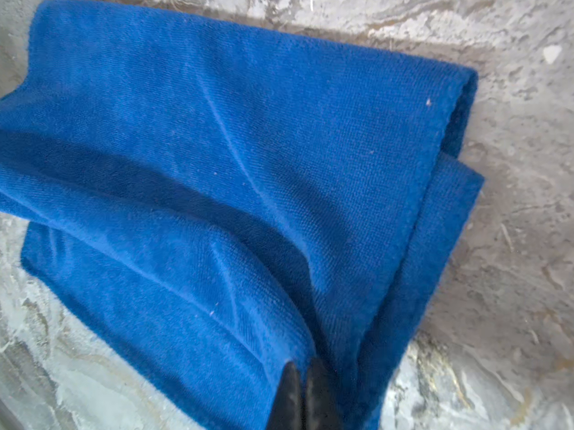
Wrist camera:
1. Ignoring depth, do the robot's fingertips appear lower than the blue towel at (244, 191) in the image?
Yes.
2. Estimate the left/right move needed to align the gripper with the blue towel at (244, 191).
Left: 2.7 centimeters.
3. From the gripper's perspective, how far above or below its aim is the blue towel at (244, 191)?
Up: 2.6 centimeters.
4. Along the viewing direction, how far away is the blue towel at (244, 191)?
Around 14.9 centimeters.
